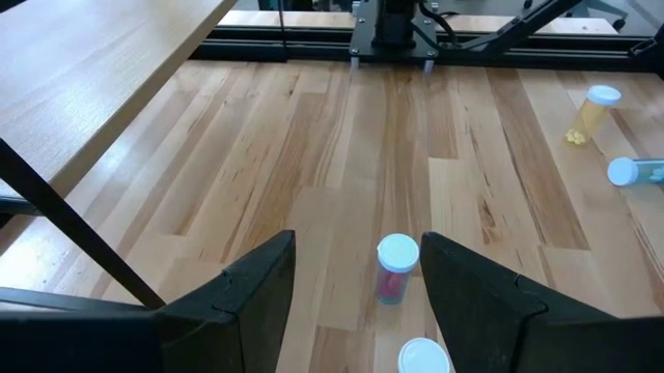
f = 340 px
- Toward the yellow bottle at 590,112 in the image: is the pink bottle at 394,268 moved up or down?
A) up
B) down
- A
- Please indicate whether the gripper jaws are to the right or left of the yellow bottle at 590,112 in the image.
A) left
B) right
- A
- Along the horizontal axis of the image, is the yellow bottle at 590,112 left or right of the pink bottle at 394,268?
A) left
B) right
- B
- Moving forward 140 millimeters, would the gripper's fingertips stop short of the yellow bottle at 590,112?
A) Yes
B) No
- A
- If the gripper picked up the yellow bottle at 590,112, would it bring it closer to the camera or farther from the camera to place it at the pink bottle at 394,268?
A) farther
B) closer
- B
